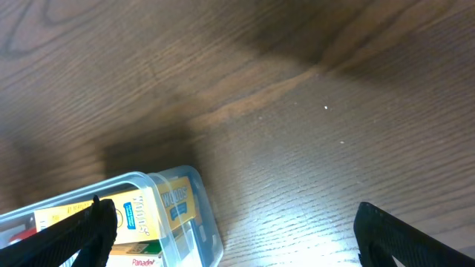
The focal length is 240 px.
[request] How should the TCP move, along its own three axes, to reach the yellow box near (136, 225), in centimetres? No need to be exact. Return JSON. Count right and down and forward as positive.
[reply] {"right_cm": -8, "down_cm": 8, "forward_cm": 7}
